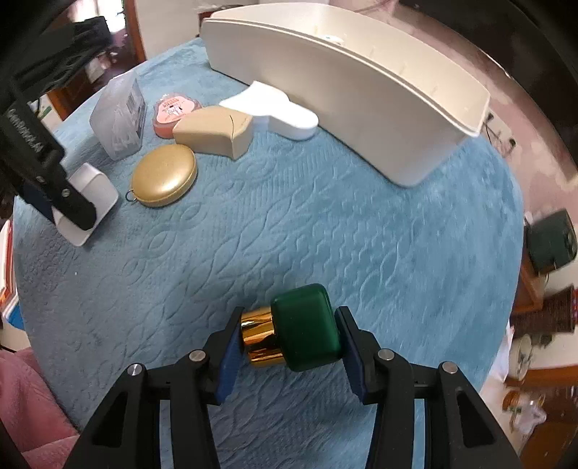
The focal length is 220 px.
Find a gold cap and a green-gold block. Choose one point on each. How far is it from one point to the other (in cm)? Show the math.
Gold cap: pixel (257, 331), depth ≈ 9.0 cm
Green-gold block: pixel (303, 321), depth ≈ 8.7 cm
Gap across the image ≈ 2.0 cm
Depth gap = 9.0 - 8.7 = 0.3 cm
Straight-line distance = √(gap across the image² + depth gap²) = √(2.0² + 0.3²) = 2.0 cm
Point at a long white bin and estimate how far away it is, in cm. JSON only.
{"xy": [378, 88], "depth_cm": 10.4}
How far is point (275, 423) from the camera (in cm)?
9.4
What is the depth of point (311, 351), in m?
0.084
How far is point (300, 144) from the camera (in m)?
0.153
